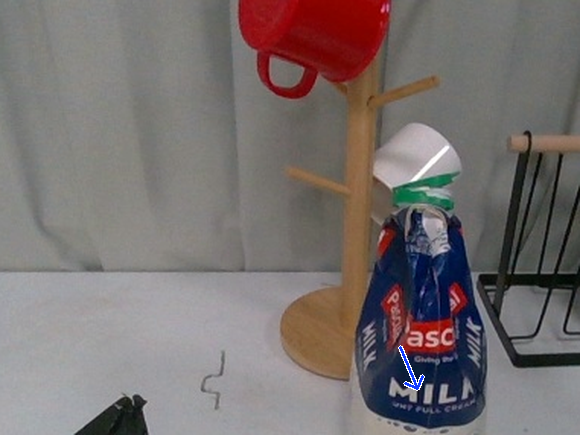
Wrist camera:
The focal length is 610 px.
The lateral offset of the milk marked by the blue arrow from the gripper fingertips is 3.5 centimetres right.
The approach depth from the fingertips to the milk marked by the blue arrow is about 14.9 centimetres.
